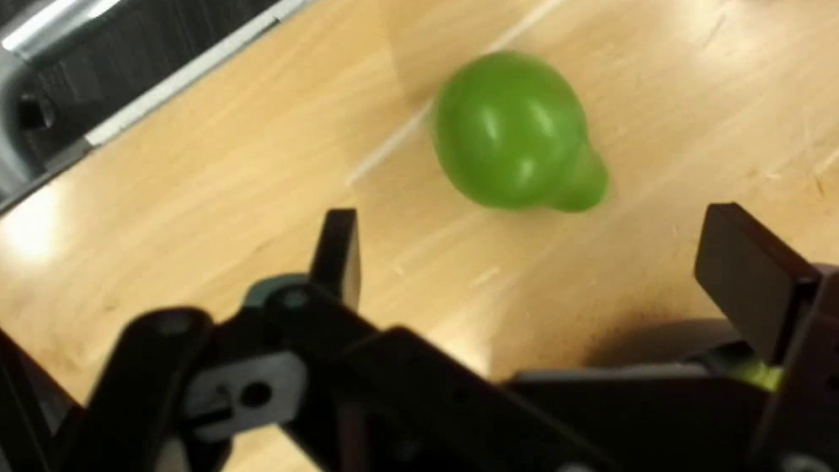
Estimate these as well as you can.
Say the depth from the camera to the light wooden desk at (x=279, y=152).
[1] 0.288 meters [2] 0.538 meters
1
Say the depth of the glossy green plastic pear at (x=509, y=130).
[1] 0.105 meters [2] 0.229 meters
2
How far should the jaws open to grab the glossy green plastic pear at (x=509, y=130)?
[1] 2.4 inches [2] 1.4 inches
1
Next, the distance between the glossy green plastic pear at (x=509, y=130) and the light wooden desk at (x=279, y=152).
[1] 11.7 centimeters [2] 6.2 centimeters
1
